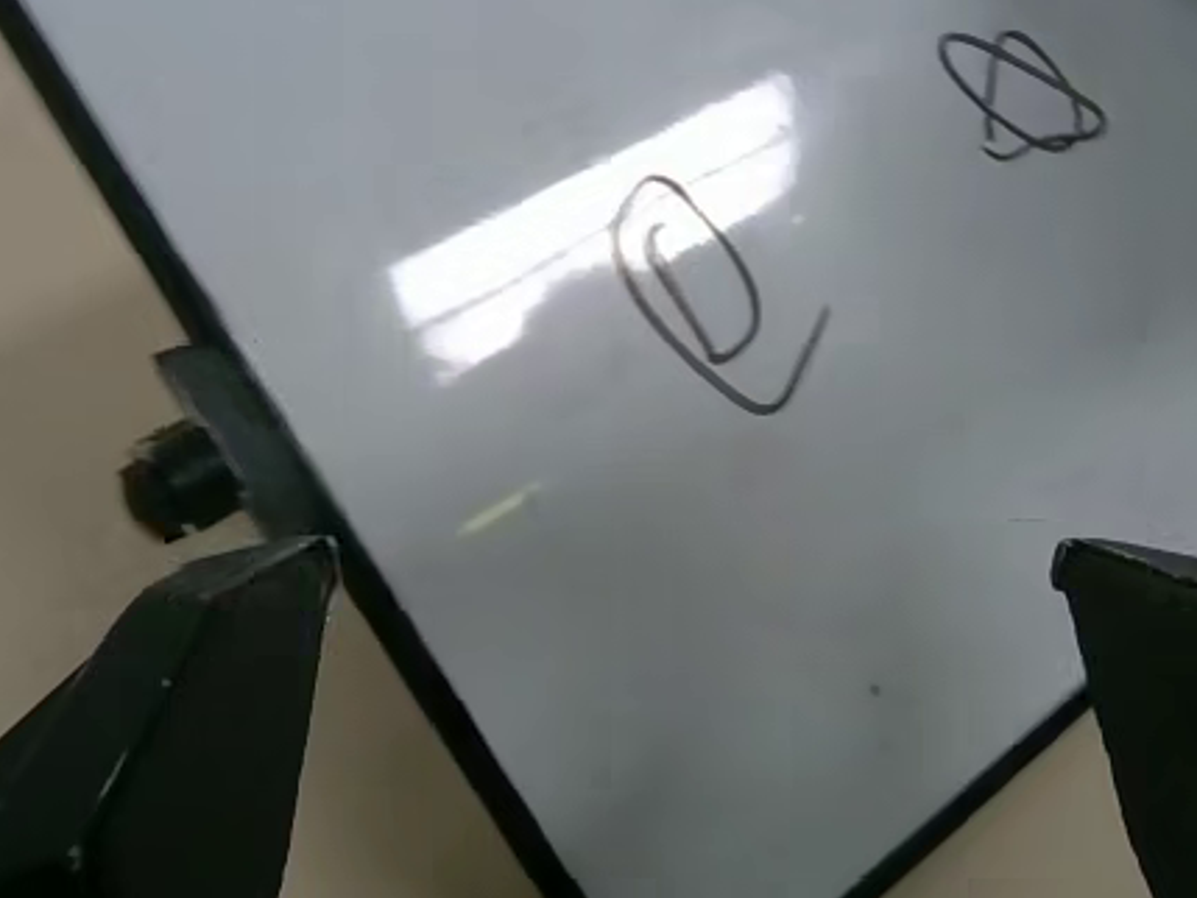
Give your best guess for how wide the small black knob is. (in centimeters) Leave out the unit. 1.3
Work out how far the small black knob is from the camera's viewpoint. (in centimeters) Leave out the unit. 13.3
